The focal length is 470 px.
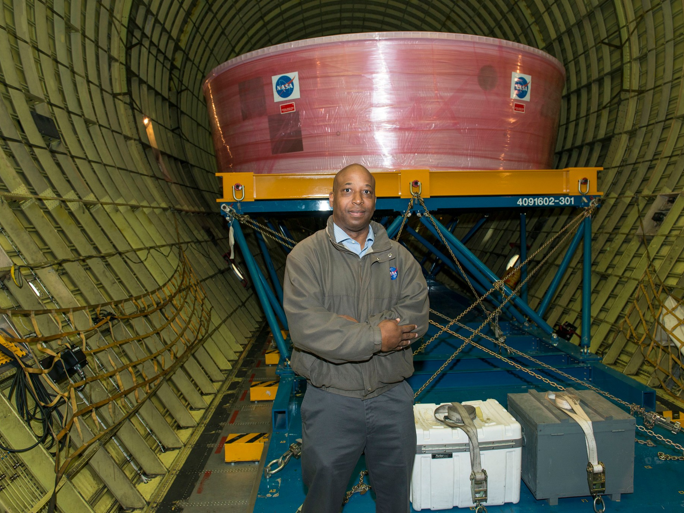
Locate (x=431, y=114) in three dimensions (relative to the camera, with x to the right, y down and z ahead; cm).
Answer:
(90, -143, 470)

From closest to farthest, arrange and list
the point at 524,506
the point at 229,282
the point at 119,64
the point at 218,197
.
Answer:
the point at 524,506, the point at 119,64, the point at 229,282, the point at 218,197

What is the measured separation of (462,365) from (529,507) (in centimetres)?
216

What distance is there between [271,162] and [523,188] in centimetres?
280

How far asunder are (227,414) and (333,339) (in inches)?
169

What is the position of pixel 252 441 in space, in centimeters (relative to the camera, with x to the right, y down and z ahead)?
(-95, 196, 496)

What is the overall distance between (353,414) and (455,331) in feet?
15.6

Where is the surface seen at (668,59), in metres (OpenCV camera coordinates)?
(5.16, -3.12, 7.28)

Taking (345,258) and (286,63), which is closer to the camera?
(345,258)

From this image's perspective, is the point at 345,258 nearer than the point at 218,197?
Yes

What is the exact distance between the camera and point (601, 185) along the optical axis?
8.54 meters

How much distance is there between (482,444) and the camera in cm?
314

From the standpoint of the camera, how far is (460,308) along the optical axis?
8.58 metres

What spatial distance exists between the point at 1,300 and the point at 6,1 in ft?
12.0

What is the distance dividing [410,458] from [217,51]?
12271 millimetres

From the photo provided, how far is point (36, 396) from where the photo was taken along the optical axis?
11.5 ft

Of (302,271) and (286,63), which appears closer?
(302,271)

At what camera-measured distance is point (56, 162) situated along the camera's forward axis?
5866mm

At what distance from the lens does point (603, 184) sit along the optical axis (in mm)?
8434

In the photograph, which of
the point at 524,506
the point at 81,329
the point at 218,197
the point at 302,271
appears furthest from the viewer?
the point at 218,197

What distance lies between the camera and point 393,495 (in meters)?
2.49

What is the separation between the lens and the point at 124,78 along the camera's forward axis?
8094 millimetres

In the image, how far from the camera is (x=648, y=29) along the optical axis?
24.7 ft
